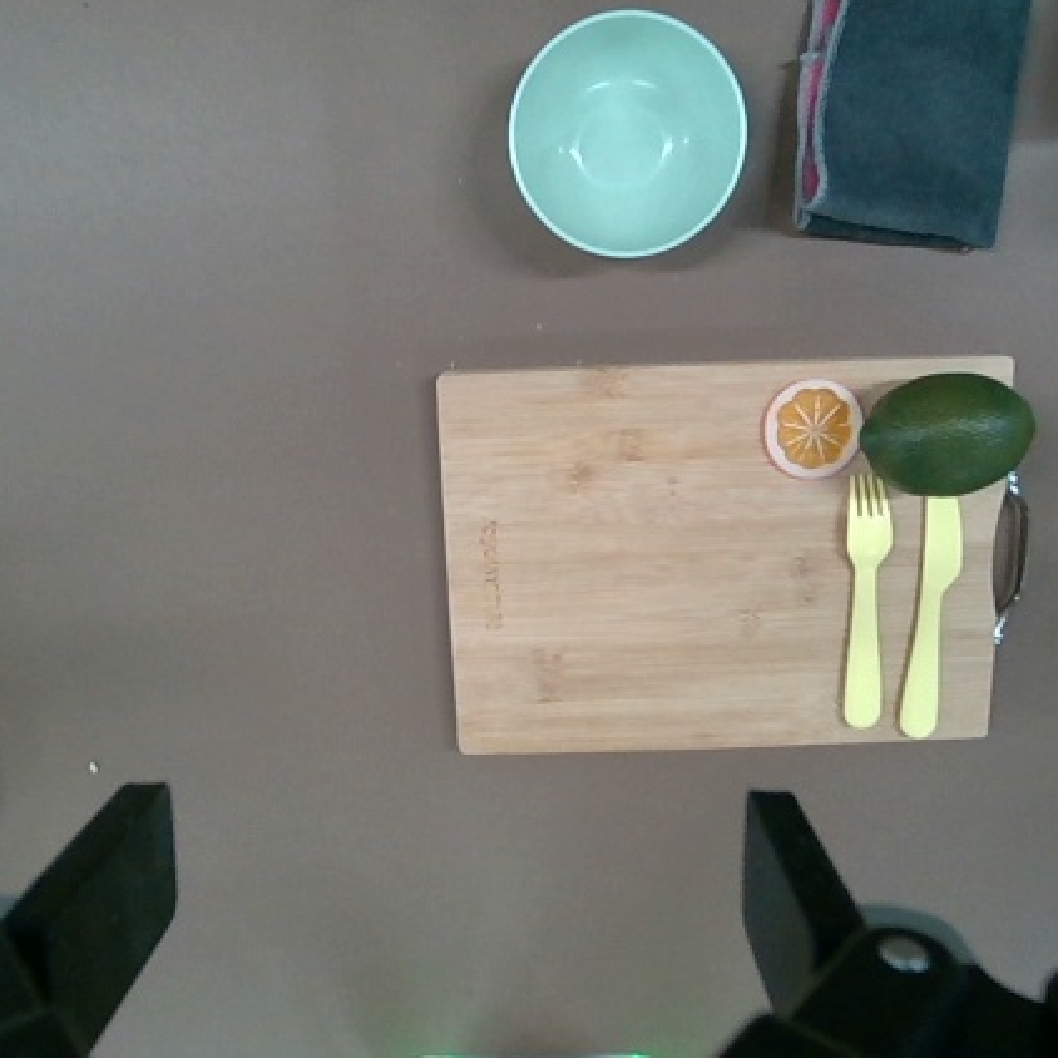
Please work out how wide the mint green bowl near [630, 129] is.
[A] 12.1 cm
[B] 22.5 cm
=> A
At what distance from the camera does the cutting board near [653, 582] appear?
[A] 108.3 cm
[B] 203.6 cm
[C] 30.6 cm
[D] 57.6 cm
=> D
What's the distance from my viewpoint to the mint green bowl near [630, 129]?
[A] 86.0 cm
[B] 52.5 cm
[C] 32.0 cm
[D] 140.9 cm
=> B
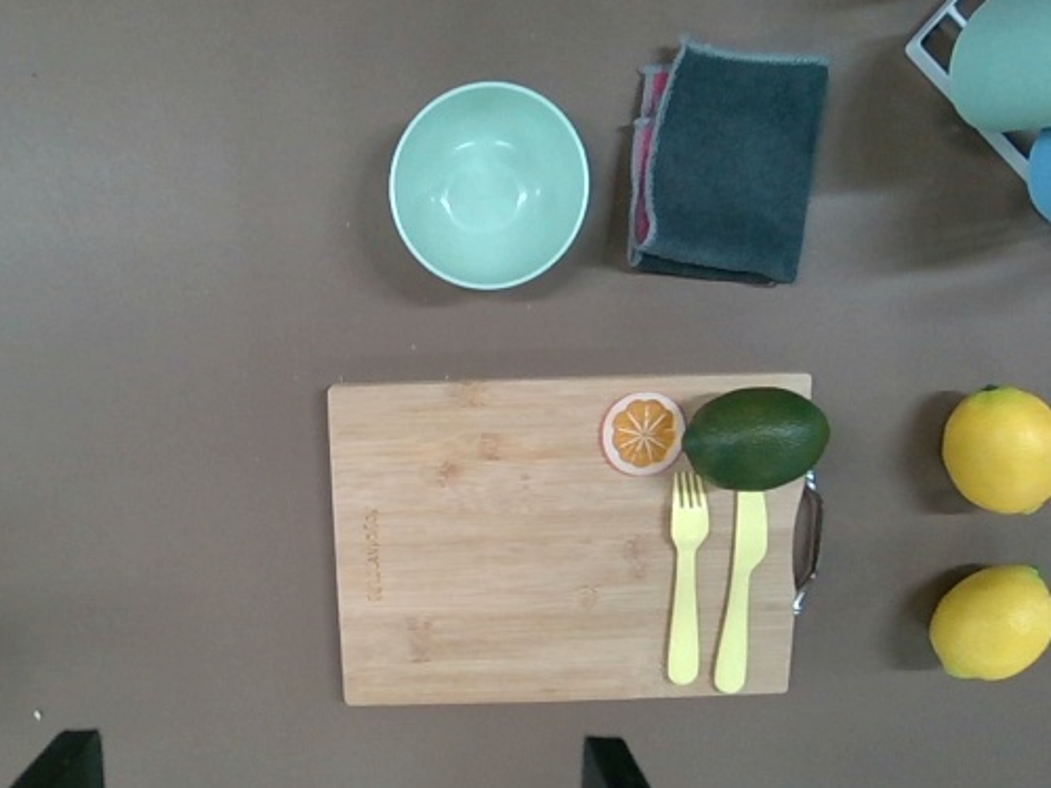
At what distance from the camera does the cutting board near [509, 562] appear?
[A] 22.8 cm
[B] 91.6 cm
[C] 57.6 cm
[D] 36.2 cm
=> C
What's the distance from my viewpoint to the mint green bowl near [490, 183]?
[A] 15.5 cm
[B] 52.5 cm
[C] 28.5 cm
[D] 96.5 cm
=> B
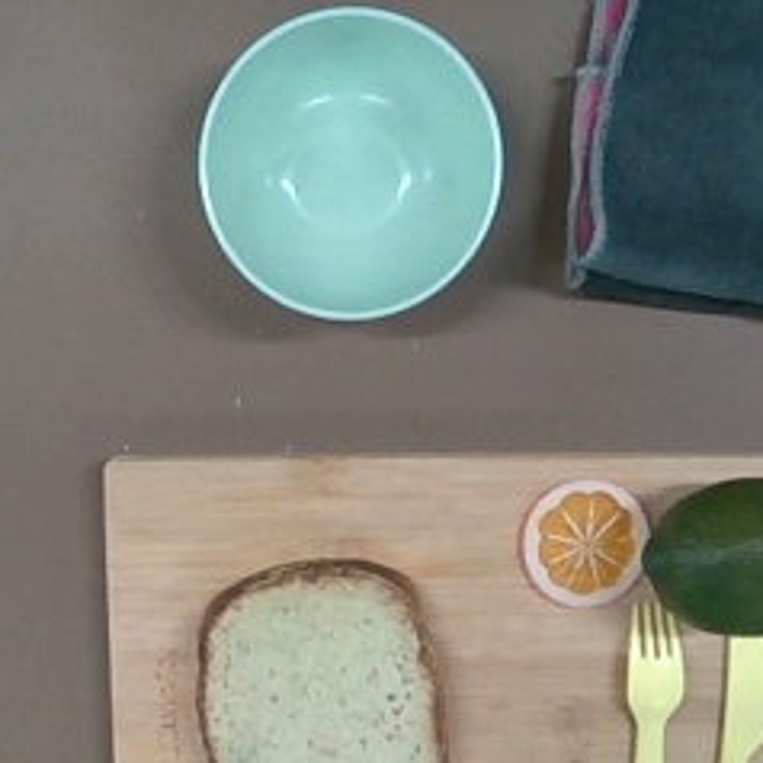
At what distance from the camera does the cutting board near [527, 665] appear?
[A] 19.3 cm
[B] 56.6 cm
[C] 33.1 cm
[D] 11.3 cm
=> B
What's the distance from my viewpoint to the mint green bowl near [351, 152]?
[A] 198.1 cm
[B] 102.1 cm
[C] 52.6 cm
=> C
